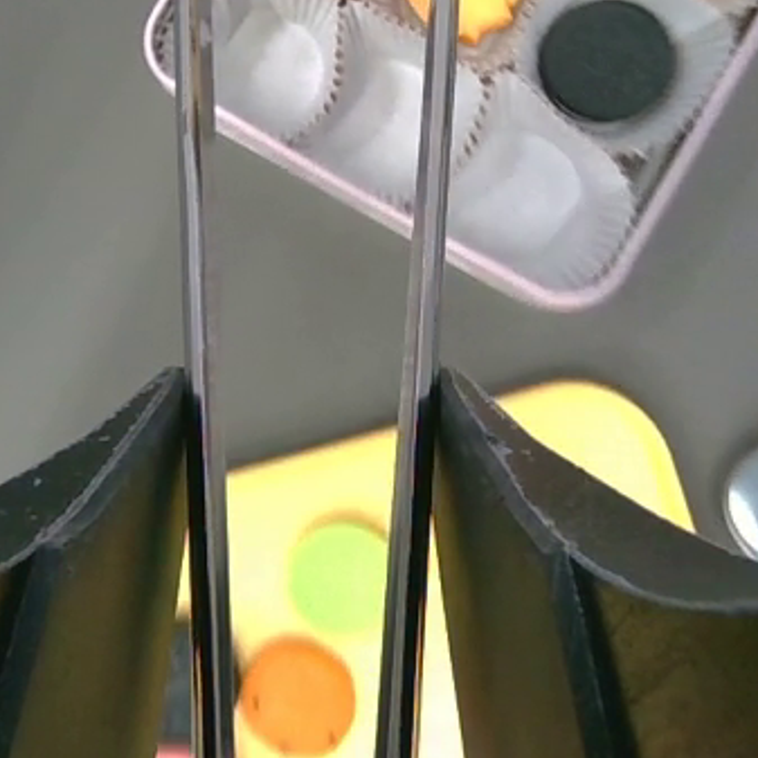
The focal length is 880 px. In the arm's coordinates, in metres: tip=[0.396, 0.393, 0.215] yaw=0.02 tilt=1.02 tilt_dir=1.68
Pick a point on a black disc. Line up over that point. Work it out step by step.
Black disc: at (606, 55)
Spot straight below the gripper: (387, 389)
Error right in the picture ~ 0.081 m
Error up in the picture ~ 0.119 m
Picture right, in the arm's axes = (cos(yaw), sin(yaw)) = (cos(0.02), sin(0.02)) = (1.000, 0.020)
Picture up, in the arm's axes = (-sin(yaw), cos(yaw)) = (-0.020, 1.000)
Move = error right * picture right + error up * picture up = 0.081 * (1.000, 0.020) + 0.119 * (-0.020, 1.000) = (0.079, 0.121) m
Target = tip + move = (0.396, 0.393) + (0.079, 0.121) = (0.475, 0.514) m
Distance to move = sqrt(0.079**2 + 0.121**2) = 0.145 m
Lined up to begin with (within 0.02 m)? 0.145 >= 0.02, so no
